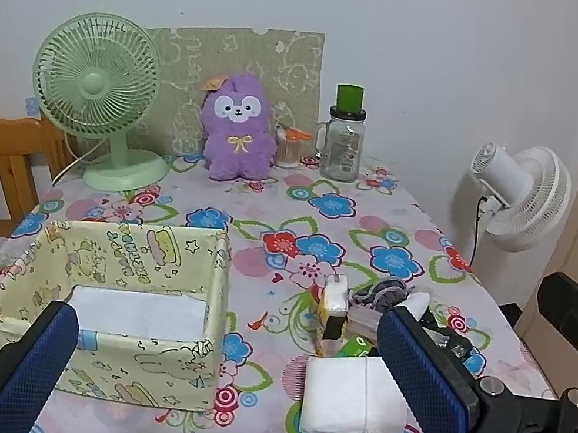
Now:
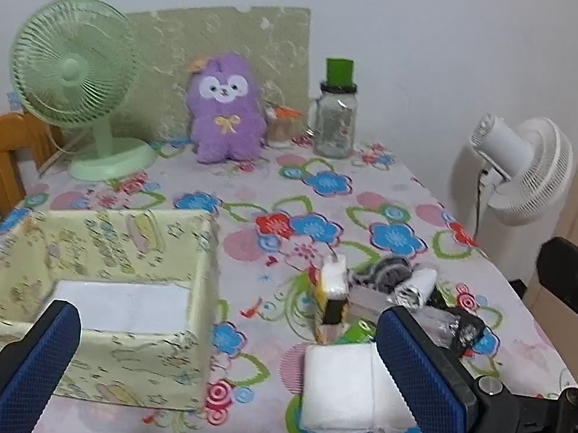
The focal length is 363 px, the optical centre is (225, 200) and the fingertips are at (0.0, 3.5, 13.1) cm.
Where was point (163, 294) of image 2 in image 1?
[176, 304]
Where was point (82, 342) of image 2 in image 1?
[99, 345]
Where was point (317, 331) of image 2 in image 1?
[318, 345]
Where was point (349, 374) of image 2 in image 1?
[345, 384]
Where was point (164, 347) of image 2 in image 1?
[184, 353]
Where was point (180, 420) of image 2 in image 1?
[190, 420]
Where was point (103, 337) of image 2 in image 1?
[129, 342]
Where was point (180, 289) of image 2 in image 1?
[193, 300]
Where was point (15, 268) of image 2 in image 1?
[38, 273]
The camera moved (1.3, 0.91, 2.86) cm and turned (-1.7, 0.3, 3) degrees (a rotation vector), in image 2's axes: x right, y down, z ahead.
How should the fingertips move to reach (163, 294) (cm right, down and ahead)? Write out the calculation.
Match in image 1: (176, 304)
Lens distortion: small
Without the rotation = (176, 304) rotated by (1.7, -0.3, -3) degrees = (180, 295)
Disparity in x = 180 - 163 = 17 px
Pixels from centre = 180 - 225 = -45 px
Depth = (focal length * move right - pixels from centre * move ahead) / disparity = (363 * 1.3 - (-45) * 2.86) / 17 = (471.9 - (-128.7)) / 17 = 600.6 / 17 = 35.3 cm
Right of the camera ~ -6.3 cm
Down from the camera ~ 9.5 cm
From the fingertips = (right, down, depth) - fingertips = (-6.3, 9.5, 35.3) - (0.0, 3.5, 13.1) = (-6.3, 6.0, 22.2) cm
Would closing now pinch that exact spot? no
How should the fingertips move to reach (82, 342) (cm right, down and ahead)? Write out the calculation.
Match in image 1: (99, 345)
Lens distortion: too large to triangulate
Estimated depth ~ 20.7 cm
Right of the camera ~ -9.2 cm
Down from the camera ~ 9.1 cm
From the fingertips = (right, down, depth) - fingertips = (-9.2, 9.1, 20.7) - (0.0, 3.5, 13.1) = (-9.2, 5.6, 7.6) cm
Would closing now pinch that exact spot? no
